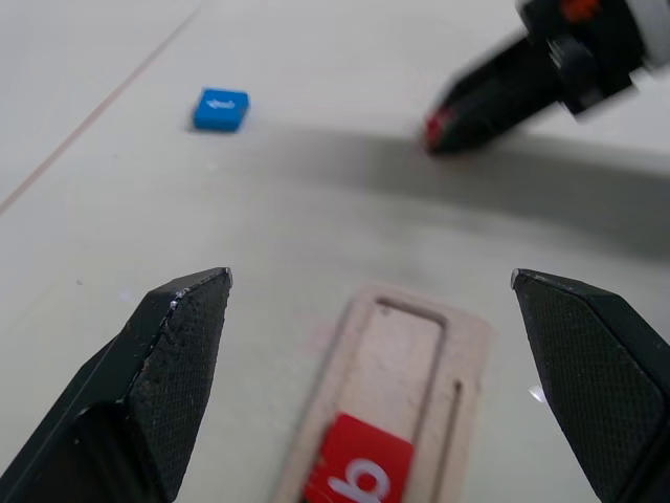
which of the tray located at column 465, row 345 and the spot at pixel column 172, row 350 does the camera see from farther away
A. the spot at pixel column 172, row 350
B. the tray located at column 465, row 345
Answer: B
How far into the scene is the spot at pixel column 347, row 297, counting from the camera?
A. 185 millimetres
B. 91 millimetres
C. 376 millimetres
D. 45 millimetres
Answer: A
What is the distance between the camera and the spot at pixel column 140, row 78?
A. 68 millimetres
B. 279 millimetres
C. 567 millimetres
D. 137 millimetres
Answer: B
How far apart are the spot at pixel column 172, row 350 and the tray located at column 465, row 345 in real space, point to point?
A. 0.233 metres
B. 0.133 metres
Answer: B
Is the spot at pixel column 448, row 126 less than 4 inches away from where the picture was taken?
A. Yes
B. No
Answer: B
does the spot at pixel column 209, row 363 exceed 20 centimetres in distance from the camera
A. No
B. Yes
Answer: A
